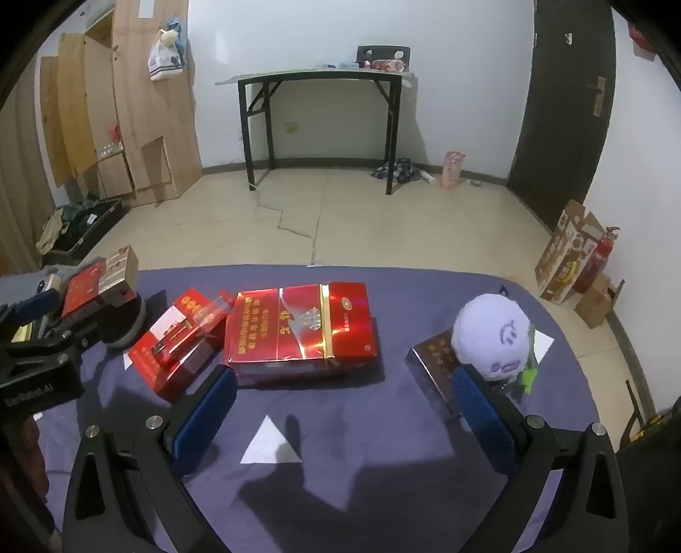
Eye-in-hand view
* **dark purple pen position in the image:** not in view
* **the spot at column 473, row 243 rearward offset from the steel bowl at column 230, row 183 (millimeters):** steel bowl not visible
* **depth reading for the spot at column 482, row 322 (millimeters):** 149
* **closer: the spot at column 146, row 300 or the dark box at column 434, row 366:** dark box at column 434, row 366
